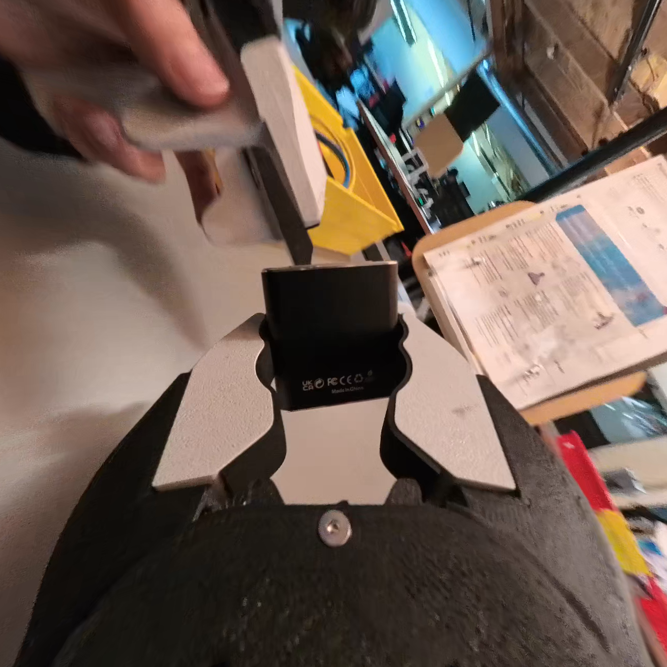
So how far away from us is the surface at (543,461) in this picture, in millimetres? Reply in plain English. I'd estimate 65 millimeters.
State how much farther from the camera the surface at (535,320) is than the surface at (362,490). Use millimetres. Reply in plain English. 159 millimeters more distance.
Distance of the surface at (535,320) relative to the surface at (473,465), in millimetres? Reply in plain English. Roughly 464 millimeters.
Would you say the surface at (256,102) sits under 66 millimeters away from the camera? no
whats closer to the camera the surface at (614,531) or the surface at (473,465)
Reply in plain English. the surface at (473,465)
